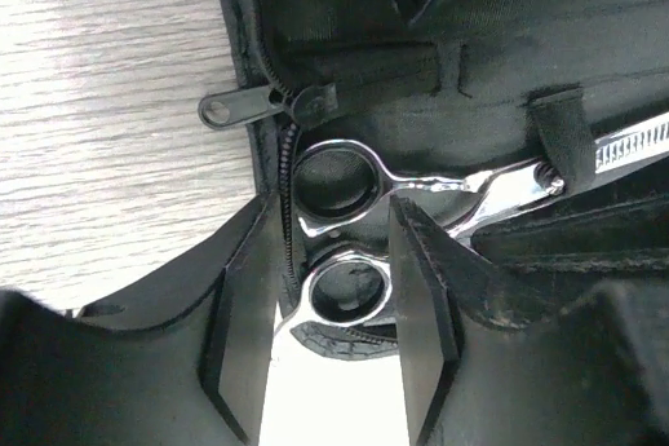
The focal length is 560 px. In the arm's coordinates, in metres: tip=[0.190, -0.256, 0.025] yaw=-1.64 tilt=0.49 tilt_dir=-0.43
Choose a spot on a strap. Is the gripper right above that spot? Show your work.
Strap: at (558, 114)
Where the gripper would land: (325, 192)
Error right in the picture ≈ 0.067 m
Error up in the picture ≈ 0.021 m
Picture right, in the arm's axes = (cos(yaw), sin(yaw)) = (cos(-1.64), sin(-1.64)) = (-0.069, -0.998)
Picture up, in the arm's axes = (-sin(yaw), cos(yaw)) = (0.998, -0.069)
Move = error right × picture right + error up × picture up = 0.067 × (-0.069, -0.998) + 0.021 × (0.998, -0.069) = (0.016, -0.068) m
New position = tip + move = (0.190, -0.256) + (0.016, -0.068) = (0.206, -0.324) m
Distance to move = √(0.016² + (-0.068)²) = 0.070 m
Lined up (within 0.02 m)? 0.070 ≥ 0.02, so no
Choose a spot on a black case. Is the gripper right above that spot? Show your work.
Black case: at (466, 20)
Where the gripper would land: (325, 192)
Error right in the picture ≈ 0.035 m
Error up in the picture ≈ 0.049 m
Picture right, in the arm's axes = (cos(yaw), sin(yaw)) = (cos(-1.64), sin(-1.64)) = (-0.069, -0.998)
Picture up, in the arm's axes = (-sin(yaw), cos(yaw)) = (0.998, -0.069)
Move = error right × picture right + error up × picture up = 0.035 × (-0.069, -0.998) + 0.049 × (0.998, -0.069) = (0.046, -0.038) m
New position = tip + move = (0.190, -0.256) + (0.046, -0.038) = (0.236, -0.294) m
Distance to move = √(0.046² + (-0.038)²) = 0.060 m
Lined up (within 0.02 m)? 0.060 ≥ 0.02, so no
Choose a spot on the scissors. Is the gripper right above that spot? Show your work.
Scissors: at (515, 188)
Where the gripper would land: (325, 192)
Error right in the picture ≈ 0.057 m
Error up in the picture ≈ -0.003 m
Picture right, in the arm's axes = (cos(yaw), sin(yaw)) = (cos(-1.64), sin(-1.64)) = (-0.069, -0.998)
Picture up, in the arm's axes = (-sin(yaw), cos(yaw)) = (0.998, -0.069)
Move = error right × picture right + error up × picture up = 0.057 × (-0.069, -0.998) + (-0.003) × (0.998, -0.069) = (-0.007, -0.057) m
New position = tip + move = (0.190, -0.256) + (-0.007, -0.057) = (0.183, -0.313) m
Distance to move = √((-0.007)² + (-0.057)²) = 0.057 m
Lined up (within 0.02 m)? 0.057 ≥ 0.02, so no
